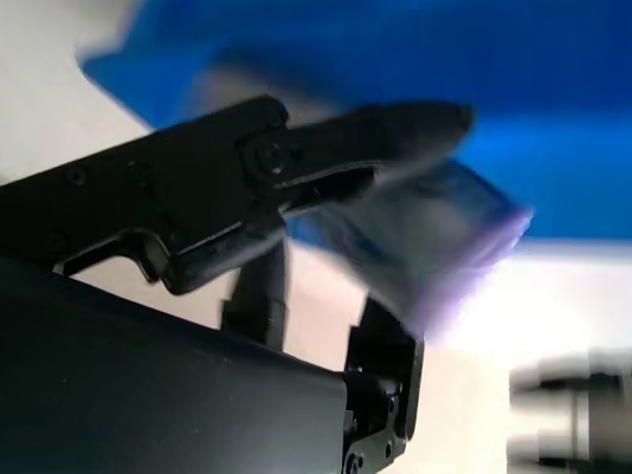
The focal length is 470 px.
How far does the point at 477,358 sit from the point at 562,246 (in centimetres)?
48.9

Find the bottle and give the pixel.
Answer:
(440, 239)

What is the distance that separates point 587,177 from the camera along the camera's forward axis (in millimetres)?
223

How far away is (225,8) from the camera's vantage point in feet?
0.508

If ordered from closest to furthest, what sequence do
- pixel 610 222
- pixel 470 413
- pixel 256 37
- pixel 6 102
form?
1. pixel 256 37
2. pixel 610 222
3. pixel 6 102
4. pixel 470 413

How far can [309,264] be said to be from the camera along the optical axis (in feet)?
1.711

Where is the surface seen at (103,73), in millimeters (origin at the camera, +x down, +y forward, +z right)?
(-58, 166, -75)

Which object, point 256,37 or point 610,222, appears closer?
point 256,37

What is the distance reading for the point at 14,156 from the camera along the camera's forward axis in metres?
0.409

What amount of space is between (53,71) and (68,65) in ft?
0.053

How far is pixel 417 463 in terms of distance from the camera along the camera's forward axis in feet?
3.135

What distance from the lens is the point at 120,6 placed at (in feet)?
0.789

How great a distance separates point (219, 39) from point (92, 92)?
0.695 ft

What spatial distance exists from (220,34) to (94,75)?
2.06 inches

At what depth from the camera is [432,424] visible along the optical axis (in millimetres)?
994

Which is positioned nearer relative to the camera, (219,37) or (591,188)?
(219,37)

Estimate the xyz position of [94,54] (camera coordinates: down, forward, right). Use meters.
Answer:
(-0.063, 0.163, -0.077)

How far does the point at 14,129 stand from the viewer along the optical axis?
375mm
